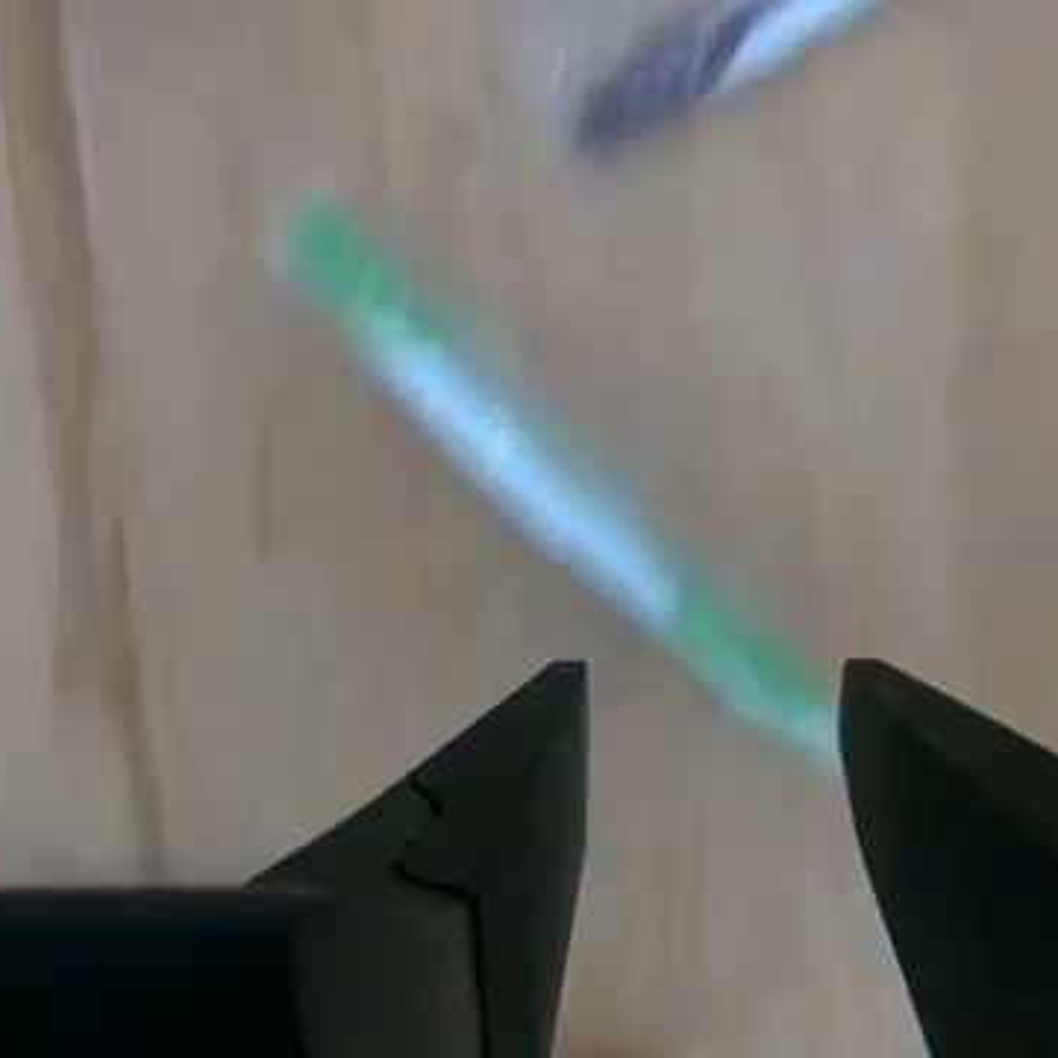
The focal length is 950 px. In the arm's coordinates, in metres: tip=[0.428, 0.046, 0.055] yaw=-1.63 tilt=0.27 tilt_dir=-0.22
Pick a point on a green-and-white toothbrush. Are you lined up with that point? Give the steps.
Green-and-white toothbrush: pixel (556, 504)
Going straight down, the gripper lands at: (676, 629)
Offset right in the image ~ -0.018 m
Offset up in the image ~ 0.019 m
Image right, in the arm's axes = (cos(yaw), sin(yaw)) = (cos(-1.63), sin(-1.63)) = (-0.059, -0.998)
Image up, in the arm's axes = (-sin(yaw), cos(yaw)) = (0.998, -0.059)
Move = offset right * image right + offset up * image up = -0.018 * (-0.059, -0.998) + 0.019 * (0.998, -0.059) = (0.020, 0.017) m
Goal = tip + move = (0.428, 0.046) + (0.020, 0.017) = (0.448, 0.063) m
Length of the move = sqrt(0.020**2 + 0.017**2) = 0.026 m
Lined up (within 0.02 m)? 0.026 >= 0.02, so no
